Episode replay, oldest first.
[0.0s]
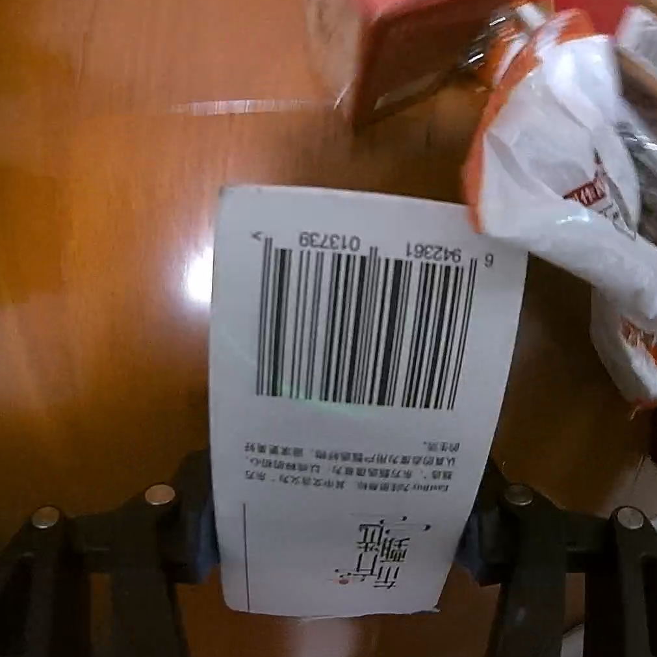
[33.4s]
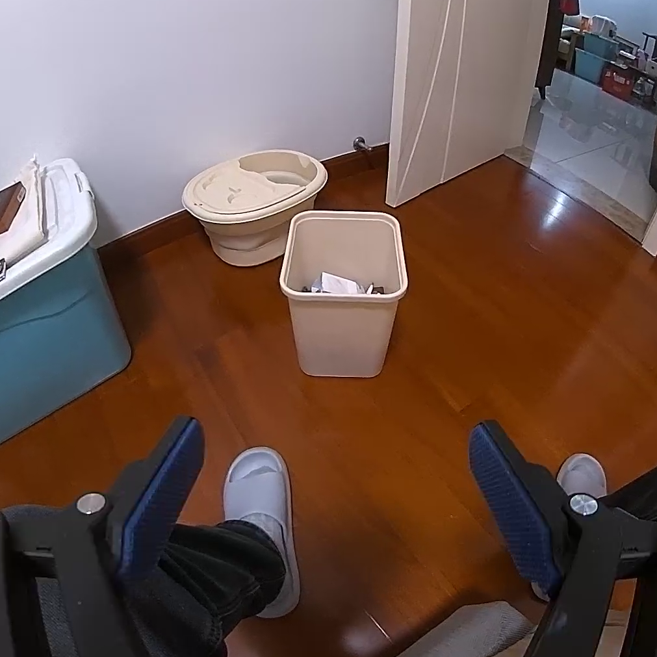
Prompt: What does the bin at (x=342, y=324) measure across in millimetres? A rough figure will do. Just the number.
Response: 196

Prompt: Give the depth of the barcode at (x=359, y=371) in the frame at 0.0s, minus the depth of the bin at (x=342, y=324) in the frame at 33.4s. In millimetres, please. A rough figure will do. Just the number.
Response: -626

